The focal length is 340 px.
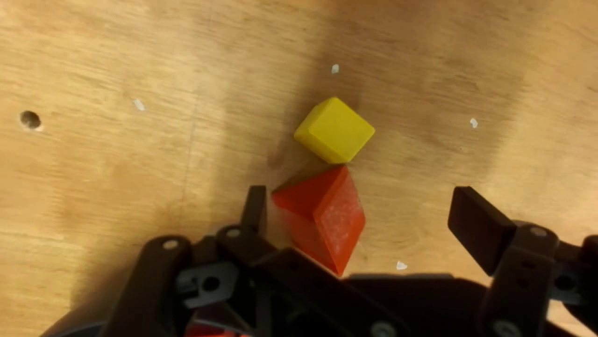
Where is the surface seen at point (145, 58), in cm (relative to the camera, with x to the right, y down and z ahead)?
(-7.5, -5.5, 16.7)

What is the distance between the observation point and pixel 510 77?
0.181m

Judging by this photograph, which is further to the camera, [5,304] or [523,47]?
[5,304]

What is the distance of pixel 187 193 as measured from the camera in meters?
0.195

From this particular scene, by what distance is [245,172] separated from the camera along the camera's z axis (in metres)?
0.192

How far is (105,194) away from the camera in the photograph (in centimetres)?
19.2

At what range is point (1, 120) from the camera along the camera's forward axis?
0.570 feet

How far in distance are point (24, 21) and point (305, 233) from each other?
0.164 meters

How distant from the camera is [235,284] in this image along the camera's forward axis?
0.116m

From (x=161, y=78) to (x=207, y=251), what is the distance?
0.101m

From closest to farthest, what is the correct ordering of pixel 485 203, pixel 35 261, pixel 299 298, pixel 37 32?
pixel 299 298
pixel 485 203
pixel 37 32
pixel 35 261

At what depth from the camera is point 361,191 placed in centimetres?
20.0

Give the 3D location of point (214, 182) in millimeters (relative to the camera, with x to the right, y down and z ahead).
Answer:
(-49, 6, 193)

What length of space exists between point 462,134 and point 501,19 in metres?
0.059

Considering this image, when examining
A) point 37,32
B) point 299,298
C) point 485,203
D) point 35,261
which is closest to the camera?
point 299,298

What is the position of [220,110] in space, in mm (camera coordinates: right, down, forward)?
(-42, -31, 178)

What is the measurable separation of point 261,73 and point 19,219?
0.161 meters

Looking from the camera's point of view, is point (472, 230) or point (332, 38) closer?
point (472, 230)

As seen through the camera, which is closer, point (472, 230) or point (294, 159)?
point (472, 230)

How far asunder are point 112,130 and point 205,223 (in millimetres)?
71

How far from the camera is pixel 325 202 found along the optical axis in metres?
0.161

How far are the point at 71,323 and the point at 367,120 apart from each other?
168 millimetres

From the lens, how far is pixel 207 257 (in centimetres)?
11.0
